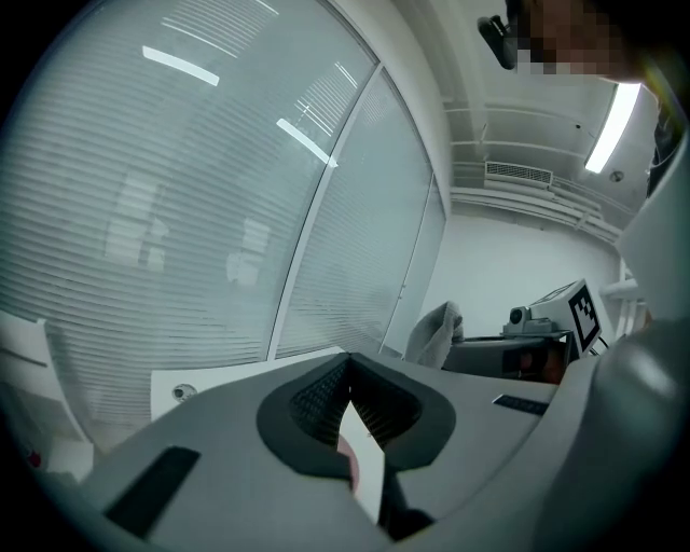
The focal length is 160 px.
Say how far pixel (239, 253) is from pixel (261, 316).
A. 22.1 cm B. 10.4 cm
A. 22.1 cm
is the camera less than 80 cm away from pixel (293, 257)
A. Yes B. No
A. Yes
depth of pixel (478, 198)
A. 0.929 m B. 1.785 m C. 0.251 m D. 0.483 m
B. 1.785 m
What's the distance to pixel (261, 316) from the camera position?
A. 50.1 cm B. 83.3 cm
A. 50.1 cm
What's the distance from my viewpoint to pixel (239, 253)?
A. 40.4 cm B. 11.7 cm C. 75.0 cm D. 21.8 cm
A. 40.4 cm
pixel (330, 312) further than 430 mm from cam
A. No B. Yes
B. Yes
